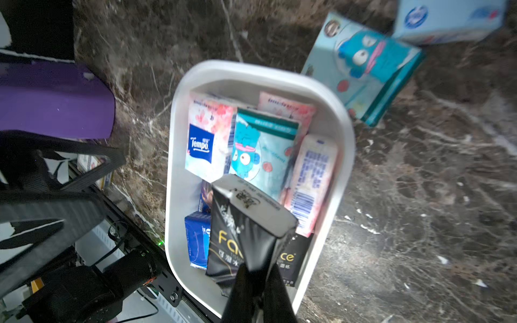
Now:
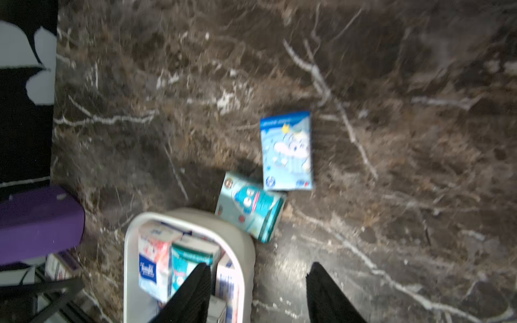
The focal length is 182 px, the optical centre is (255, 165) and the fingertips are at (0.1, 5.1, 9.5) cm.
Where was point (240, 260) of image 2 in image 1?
[343, 129]
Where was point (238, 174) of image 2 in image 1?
[348, 18]
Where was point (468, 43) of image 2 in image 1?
out of view
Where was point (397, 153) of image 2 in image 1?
out of view
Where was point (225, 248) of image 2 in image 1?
[328, 106]
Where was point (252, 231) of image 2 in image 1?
[354, 107]
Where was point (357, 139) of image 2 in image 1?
out of view
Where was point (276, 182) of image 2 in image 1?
[427, 17]
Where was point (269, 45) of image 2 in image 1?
out of view
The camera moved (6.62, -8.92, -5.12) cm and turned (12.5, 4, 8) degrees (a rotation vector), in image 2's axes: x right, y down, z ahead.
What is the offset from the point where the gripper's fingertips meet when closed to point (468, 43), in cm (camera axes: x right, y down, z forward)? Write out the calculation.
In image 1: out of view, so can't triangulate
Estimated depth ~ 15.0 cm
Right of the camera ~ 17.6 cm
Down from the camera ~ -9.4 cm
From the fingertips = (right, down, depth) - fingertips = (17.6, -9.4, 15.0) - (0.1, 5.1, 9.5) = (17.5, -14.5, 5.5) cm
If I closed now, would that point be between the fingertips? no
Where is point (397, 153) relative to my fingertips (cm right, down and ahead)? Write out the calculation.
In image 1: out of view, so can't triangulate
Estimated depth ~ 17.3 cm
Right of the camera = (x - centre x) * depth / focal length = (397 - 255) * 17.3 / 182 = 13.5 cm
Down from the camera = (y - centre y) * depth / focal length = (153 - 165) * 17.3 / 182 = -1.1 cm
From the fingertips = (right, down, depth) - fingertips = (13.5, -1.1, 17.3) - (0.1, 5.1, 9.5) = (13.4, -6.2, 7.8) cm
If I closed now, would that point be between the fingertips? no
